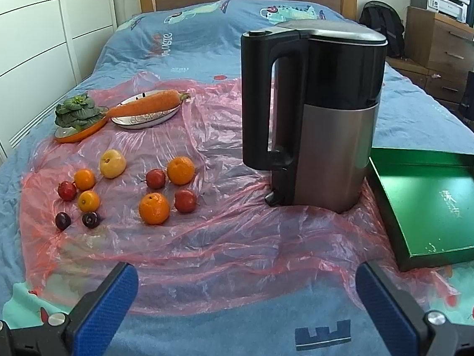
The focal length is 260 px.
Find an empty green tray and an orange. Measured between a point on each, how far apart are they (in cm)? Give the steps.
Empty green tray: pixel (447, 207), depth ~ 32.5 cm
Orange: pixel (155, 209), depth ~ 33.5 cm
Difference in the image plane ~ 45.2 cm
Depth difference = 33.5 - 32.5 = 1.0 cm
Straight-line distance = sqrt(difference in the image plane**2 + depth difference**2) = sqrt(45.2**2 + 1.0**2) = 45.2 cm
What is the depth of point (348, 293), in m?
0.244
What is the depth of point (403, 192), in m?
0.358
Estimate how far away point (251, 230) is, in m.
0.314
